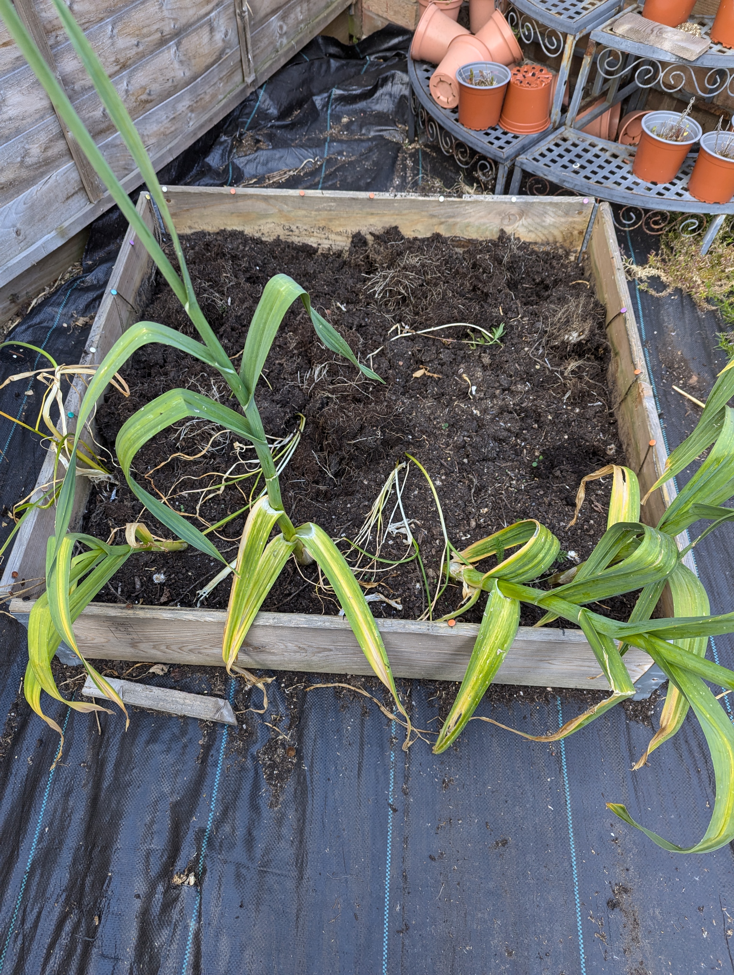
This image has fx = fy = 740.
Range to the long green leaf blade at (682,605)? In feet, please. 2.9 ft.
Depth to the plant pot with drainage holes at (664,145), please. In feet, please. 4.9 ft.
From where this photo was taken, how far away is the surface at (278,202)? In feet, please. 4.6 ft.
